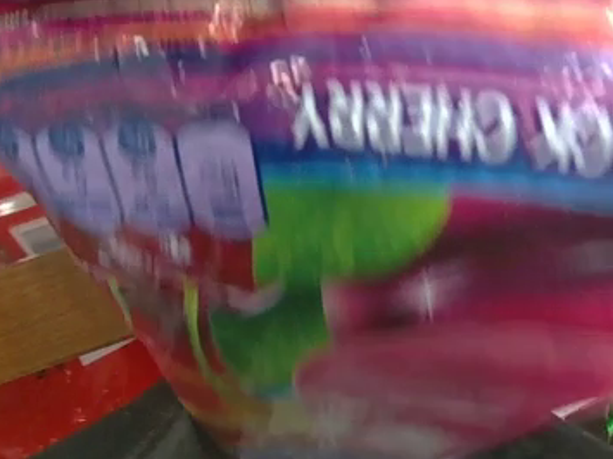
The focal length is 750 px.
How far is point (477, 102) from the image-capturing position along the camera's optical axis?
0.064 metres

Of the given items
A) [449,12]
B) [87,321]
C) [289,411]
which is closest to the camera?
[449,12]

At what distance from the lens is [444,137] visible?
0.065 meters

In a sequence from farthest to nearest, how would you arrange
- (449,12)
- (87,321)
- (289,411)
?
(87,321) → (289,411) → (449,12)

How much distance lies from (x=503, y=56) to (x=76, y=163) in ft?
0.134

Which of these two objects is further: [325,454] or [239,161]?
[325,454]

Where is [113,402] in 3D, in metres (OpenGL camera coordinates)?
(-0.055, -0.050, -0.214)

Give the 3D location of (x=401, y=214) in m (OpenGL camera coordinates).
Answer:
(0.009, 0.001, -0.069)

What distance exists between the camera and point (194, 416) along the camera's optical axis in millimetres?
104

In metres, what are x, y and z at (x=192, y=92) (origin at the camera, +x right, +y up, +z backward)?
(-0.010, 0.012, -0.068)

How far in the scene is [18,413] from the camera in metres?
0.208

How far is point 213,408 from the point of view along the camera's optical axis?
95 mm

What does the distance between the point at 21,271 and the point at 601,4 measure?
0.361 ft

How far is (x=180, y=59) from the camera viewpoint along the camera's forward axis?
68 mm

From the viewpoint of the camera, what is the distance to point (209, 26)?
2.63 inches

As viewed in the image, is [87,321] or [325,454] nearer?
[325,454]

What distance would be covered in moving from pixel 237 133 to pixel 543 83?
0.088 ft

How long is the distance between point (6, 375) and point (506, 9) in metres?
0.114

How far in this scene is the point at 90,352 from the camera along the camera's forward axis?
141 millimetres

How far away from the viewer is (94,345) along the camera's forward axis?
0.461 ft

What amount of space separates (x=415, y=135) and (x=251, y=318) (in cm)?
2.8
